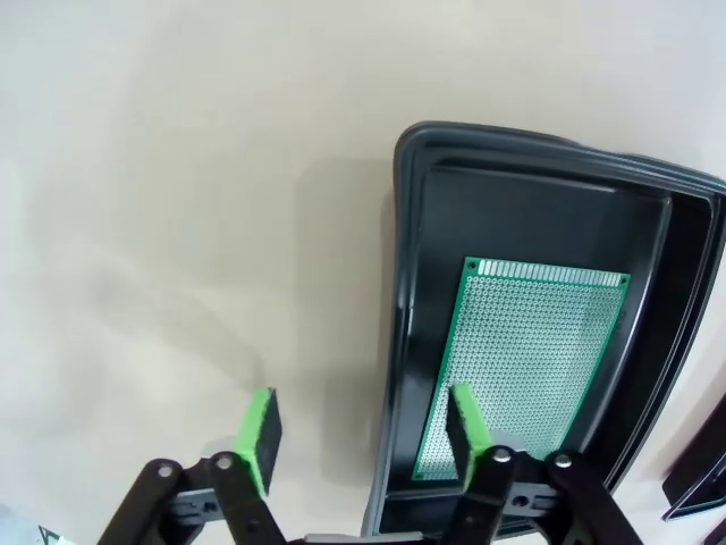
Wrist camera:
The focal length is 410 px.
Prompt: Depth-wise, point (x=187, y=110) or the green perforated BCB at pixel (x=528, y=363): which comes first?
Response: point (x=187, y=110)

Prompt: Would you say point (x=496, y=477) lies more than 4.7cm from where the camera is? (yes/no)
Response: yes

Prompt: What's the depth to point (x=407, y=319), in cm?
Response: around 12.0cm

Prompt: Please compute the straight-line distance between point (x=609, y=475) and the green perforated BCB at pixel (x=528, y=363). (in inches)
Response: around 3.6in

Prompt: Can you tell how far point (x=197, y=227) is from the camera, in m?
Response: around 0.137m

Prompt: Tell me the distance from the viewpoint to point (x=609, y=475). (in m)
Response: around 0.172m

